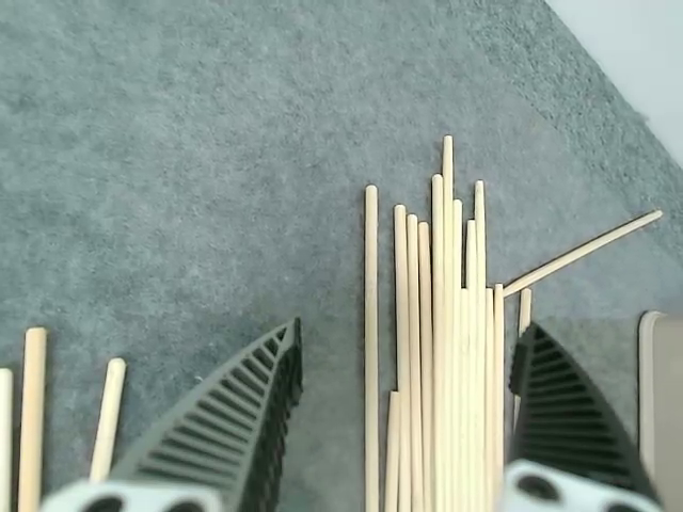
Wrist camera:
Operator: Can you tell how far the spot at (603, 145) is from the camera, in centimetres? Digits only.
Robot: 35
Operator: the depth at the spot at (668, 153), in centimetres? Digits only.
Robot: 40
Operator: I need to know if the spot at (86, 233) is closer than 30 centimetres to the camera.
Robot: yes
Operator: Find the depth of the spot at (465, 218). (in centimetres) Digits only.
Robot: 27
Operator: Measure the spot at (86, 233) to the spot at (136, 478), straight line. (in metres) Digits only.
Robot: 0.12
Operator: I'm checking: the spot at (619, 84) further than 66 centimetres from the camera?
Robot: no
